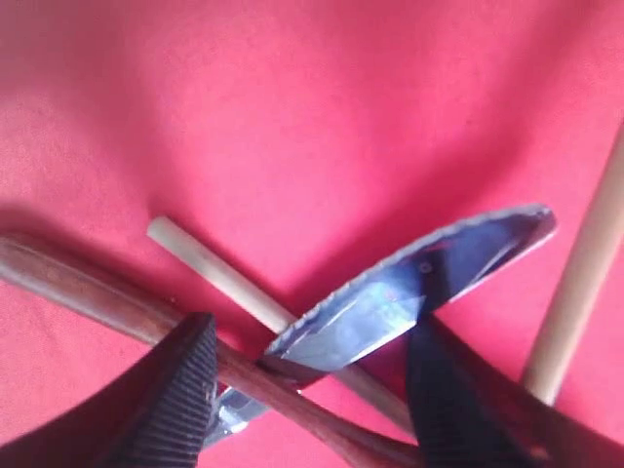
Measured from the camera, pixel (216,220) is 4.6 in away.
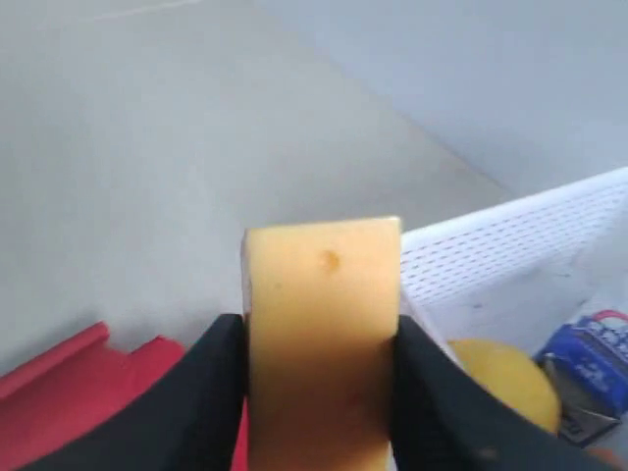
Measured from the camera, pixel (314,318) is 3.7 in away.
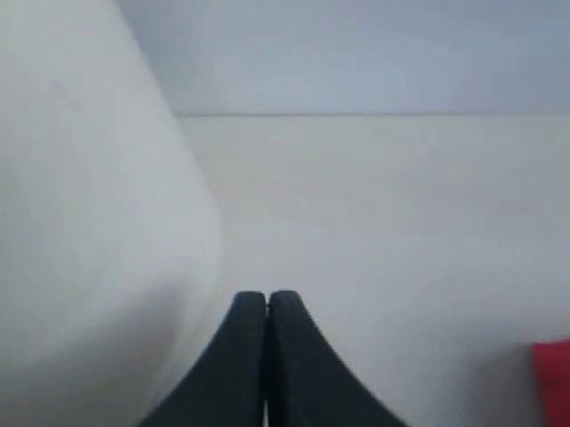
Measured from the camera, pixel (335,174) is 8.5 in away.
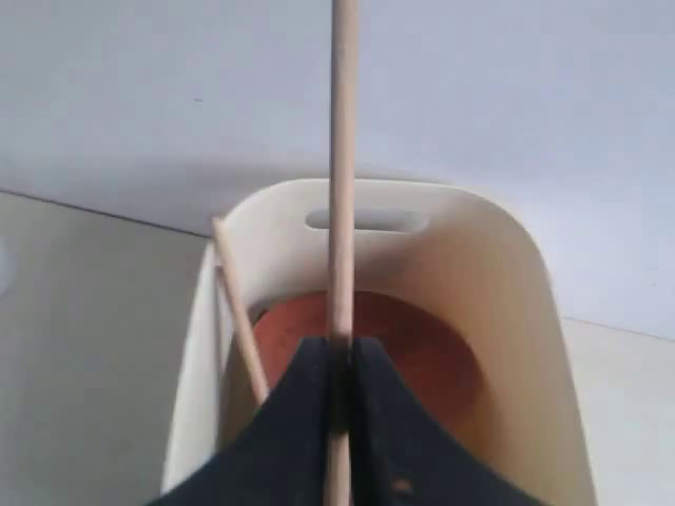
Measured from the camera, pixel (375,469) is 2.7 in away.
